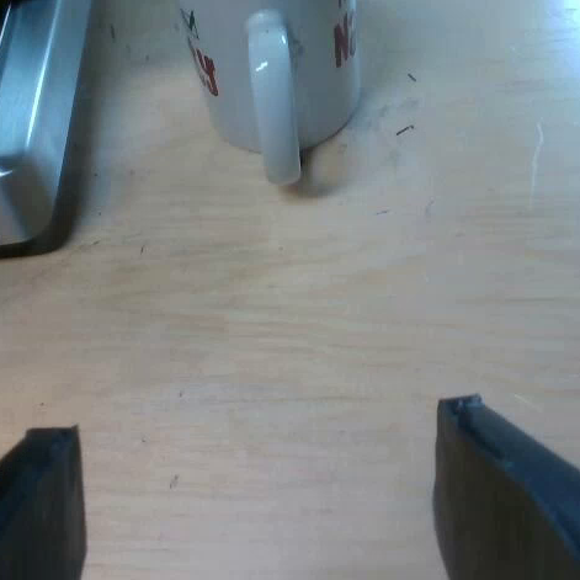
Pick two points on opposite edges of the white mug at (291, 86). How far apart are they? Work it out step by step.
Physical span ≈ 7.8 cm
Edges: (203, 86), (360, 86)
Span in the image = 360 - 203 = 157 px
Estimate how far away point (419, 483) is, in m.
0.279
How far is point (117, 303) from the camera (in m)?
0.347
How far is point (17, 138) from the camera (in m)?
0.342
